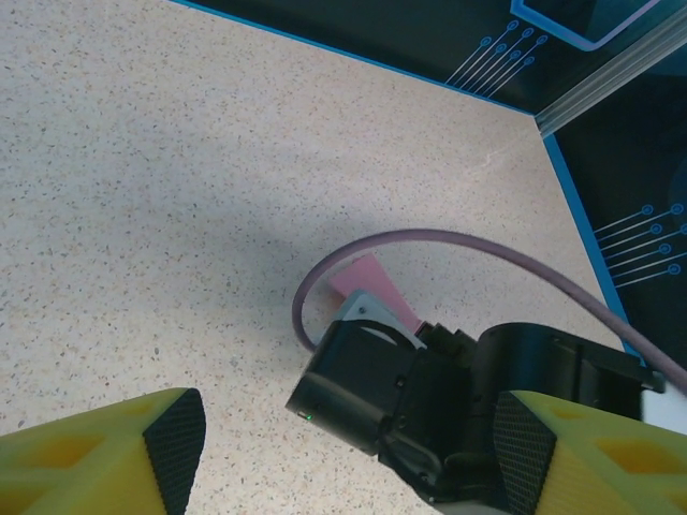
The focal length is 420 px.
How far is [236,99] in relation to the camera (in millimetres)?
477

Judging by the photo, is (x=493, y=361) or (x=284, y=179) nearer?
(x=493, y=361)

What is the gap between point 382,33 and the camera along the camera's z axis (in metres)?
0.624

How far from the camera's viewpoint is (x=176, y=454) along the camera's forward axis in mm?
80

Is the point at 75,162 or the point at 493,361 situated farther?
the point at 75,162

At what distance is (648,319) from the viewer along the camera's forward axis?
720 millimetres

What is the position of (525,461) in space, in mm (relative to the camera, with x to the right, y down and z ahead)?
(35, 39, 79)

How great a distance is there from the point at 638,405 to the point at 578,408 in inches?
4.95

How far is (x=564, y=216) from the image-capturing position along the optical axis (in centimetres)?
75.0

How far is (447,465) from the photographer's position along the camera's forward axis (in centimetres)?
19.4

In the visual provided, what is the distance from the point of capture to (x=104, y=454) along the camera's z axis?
0.205ft

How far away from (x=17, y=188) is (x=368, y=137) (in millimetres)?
391

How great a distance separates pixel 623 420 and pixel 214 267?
14.12 inches

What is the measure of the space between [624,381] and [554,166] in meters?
0.764

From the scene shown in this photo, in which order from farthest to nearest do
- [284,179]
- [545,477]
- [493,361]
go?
[284,179] > [493,361] > [545,477]

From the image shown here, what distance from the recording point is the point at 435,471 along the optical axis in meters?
0.199

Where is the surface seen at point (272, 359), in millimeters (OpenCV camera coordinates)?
(-65, 94, 383)
